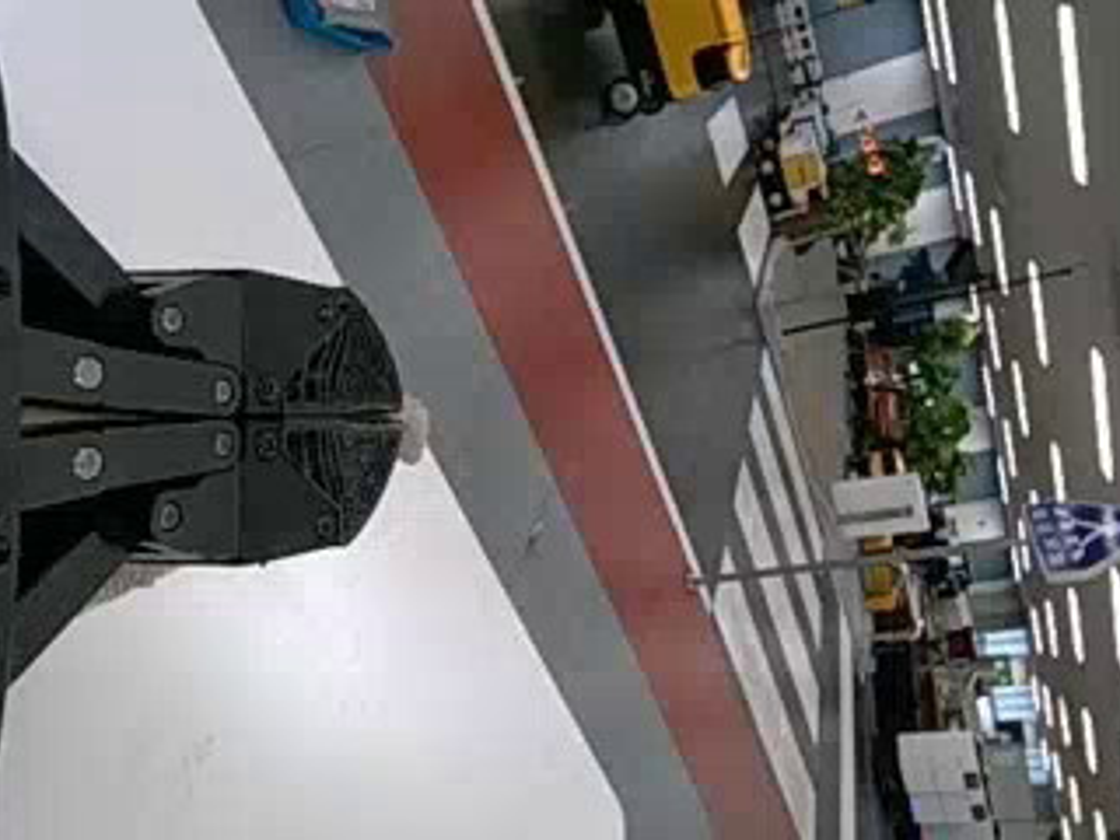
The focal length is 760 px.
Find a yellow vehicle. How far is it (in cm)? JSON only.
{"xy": [684, 36], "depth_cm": 365.2}
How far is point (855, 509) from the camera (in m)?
7.53
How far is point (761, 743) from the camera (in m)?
4.30
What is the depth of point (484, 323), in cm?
236.2
